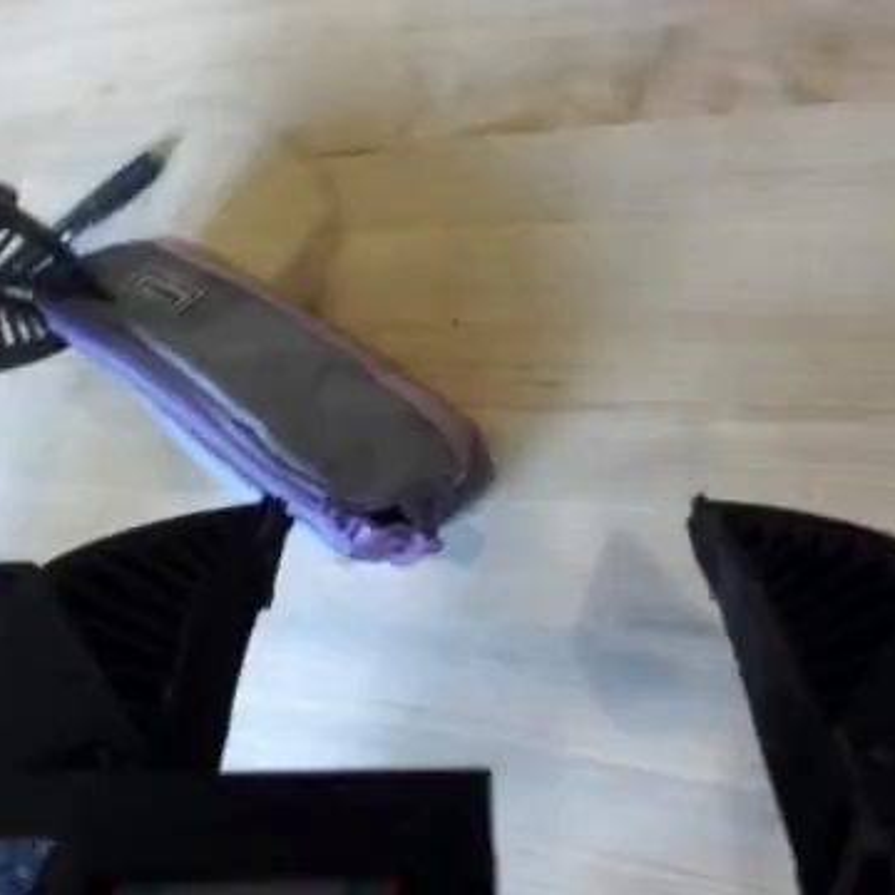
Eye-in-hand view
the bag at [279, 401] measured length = 0.184m
